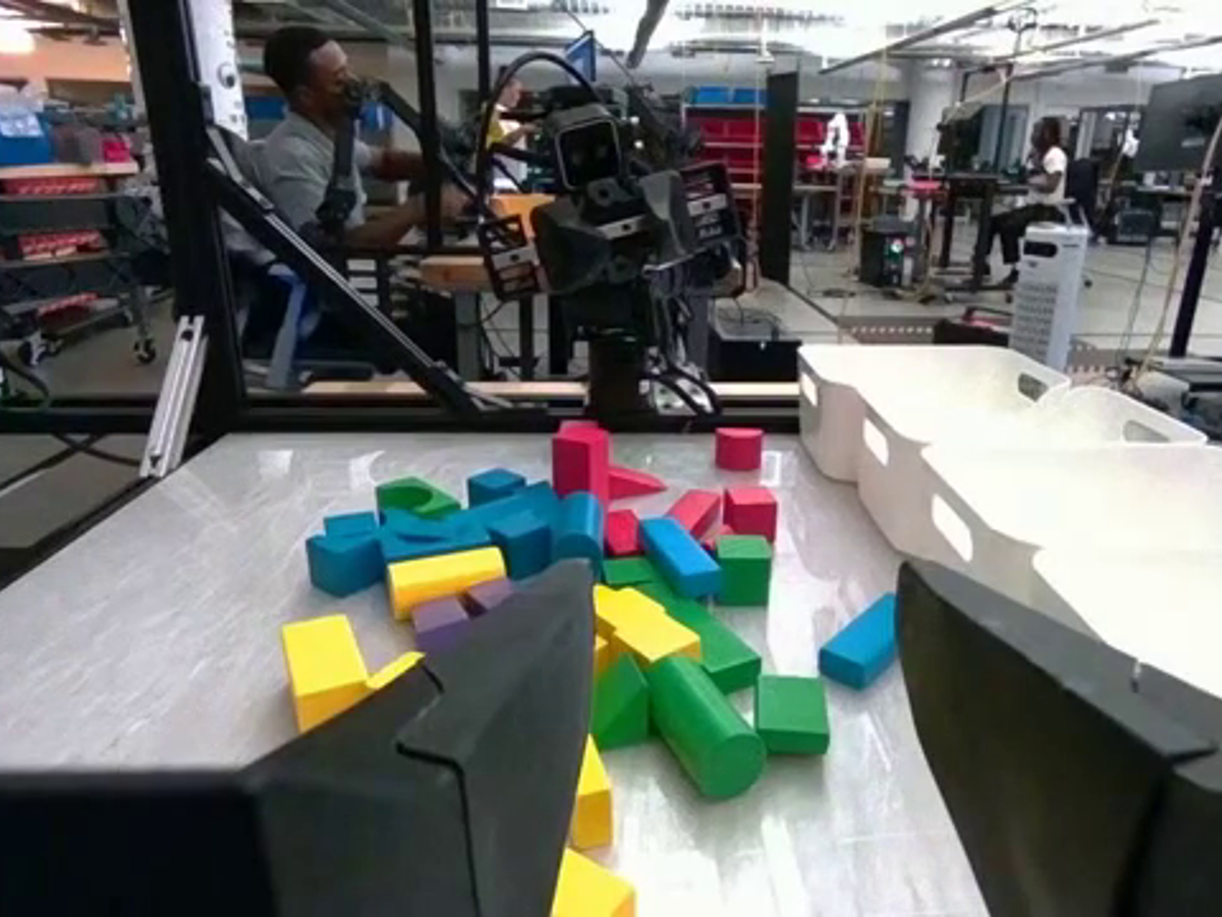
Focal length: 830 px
If the picture loses rows of pixels from its bottom, does the yellow block at column 431, row 576 outlast the green cylinder at column 719, row 750?
yes
If someone meant to list the green cylinder at column 719, row 750 and the yellow block at column 431, row 576 from right to left but mistakenly went left to right, which would they name first, the green cylinder at column 719, row 750 or the yellow block at column 431, row 576?
the yellow block
If this photo were flipped upside down, would the green cylinder at column 719, row 750 appear below the yellow block at column 431, row 576?
no
In standard image pixel coordinates, would the check x(the yellow block at column 431, row 576) > x(the green cylinder at column 719, row 750) pass?
no
